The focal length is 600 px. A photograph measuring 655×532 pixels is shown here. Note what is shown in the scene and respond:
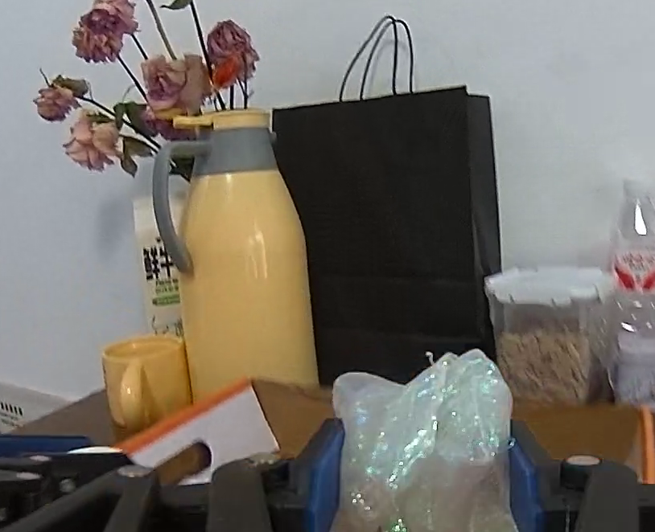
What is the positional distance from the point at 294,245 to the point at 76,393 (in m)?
0.77

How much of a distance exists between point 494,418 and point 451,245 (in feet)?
1.64

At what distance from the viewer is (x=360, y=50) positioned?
74.2 cm

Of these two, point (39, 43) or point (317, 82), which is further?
point (39, 43)

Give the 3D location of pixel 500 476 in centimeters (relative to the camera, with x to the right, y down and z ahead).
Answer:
(3.5, 4.4, 11.5)

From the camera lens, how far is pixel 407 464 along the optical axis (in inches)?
4.70

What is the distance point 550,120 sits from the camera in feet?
2.13

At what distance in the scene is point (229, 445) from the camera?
1.534ft

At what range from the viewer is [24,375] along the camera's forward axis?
122.9cm

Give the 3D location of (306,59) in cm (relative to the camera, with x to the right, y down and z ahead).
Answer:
(-3.5, -28.1, 78.4)

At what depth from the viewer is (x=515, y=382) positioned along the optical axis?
1.915 feet

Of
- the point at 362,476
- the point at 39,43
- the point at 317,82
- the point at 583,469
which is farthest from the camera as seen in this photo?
the point at 39,43

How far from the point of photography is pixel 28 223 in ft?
3.72

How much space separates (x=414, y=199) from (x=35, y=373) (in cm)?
99.0

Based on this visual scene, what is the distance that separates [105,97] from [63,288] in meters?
0.38

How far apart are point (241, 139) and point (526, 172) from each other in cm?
33.0

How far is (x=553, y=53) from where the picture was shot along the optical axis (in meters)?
0.63

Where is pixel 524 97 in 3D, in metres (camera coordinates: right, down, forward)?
(0.226, -0.201, 0.659)

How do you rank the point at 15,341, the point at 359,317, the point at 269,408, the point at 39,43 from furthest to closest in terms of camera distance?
the point at 15,341
the point at 39,43
the point at 359,317
the point at 269,408

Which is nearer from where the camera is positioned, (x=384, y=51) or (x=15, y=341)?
(x=384, y=51)

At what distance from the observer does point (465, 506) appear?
0.379 feet

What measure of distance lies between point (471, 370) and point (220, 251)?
468 millimetres

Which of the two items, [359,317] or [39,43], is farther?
[39,43]
